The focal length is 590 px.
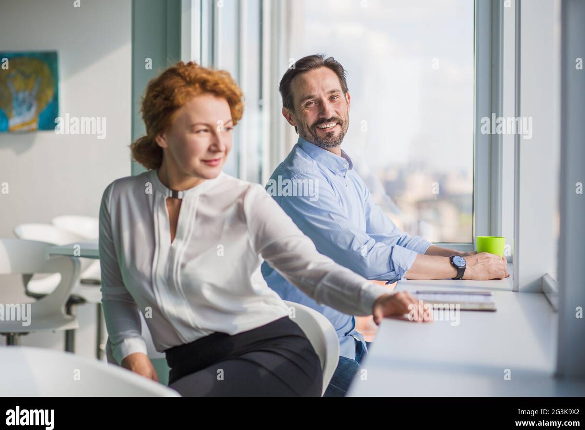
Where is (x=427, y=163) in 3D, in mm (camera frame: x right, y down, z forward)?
(633, -239, 2742)

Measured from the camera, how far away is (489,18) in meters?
2.38

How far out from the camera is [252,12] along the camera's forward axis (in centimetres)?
307

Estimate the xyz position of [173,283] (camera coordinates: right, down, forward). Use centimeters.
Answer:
(-24, 14, 120)

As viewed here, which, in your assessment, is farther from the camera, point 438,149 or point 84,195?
point 84,195

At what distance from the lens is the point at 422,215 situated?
2.77 meters

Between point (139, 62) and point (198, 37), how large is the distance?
0.24m

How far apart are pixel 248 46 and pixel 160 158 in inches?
69.5

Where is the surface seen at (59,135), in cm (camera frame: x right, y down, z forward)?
(-168, -57, 422)

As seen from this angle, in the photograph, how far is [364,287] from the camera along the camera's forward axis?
41.1 inches

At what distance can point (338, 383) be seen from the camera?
1.54m

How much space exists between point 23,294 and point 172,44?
2.86 meters

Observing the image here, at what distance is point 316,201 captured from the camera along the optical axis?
1663mm

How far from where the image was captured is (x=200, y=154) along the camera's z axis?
1.25m

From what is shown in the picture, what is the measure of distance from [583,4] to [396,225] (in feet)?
4.38

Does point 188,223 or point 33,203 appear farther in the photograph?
point 33,203

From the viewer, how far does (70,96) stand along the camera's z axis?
167 inches

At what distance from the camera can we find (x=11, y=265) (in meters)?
2.68

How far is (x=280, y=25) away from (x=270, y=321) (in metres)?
2.52
